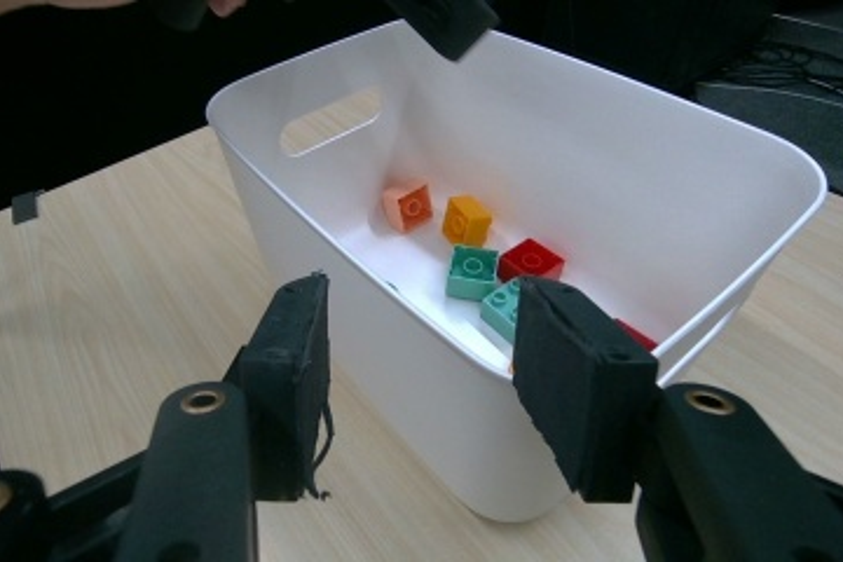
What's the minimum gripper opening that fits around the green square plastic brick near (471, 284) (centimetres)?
3.0 centimeters.
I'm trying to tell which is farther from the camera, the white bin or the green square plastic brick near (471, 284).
The green square plastic brick.
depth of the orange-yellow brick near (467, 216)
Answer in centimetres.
36.7 centimeters.
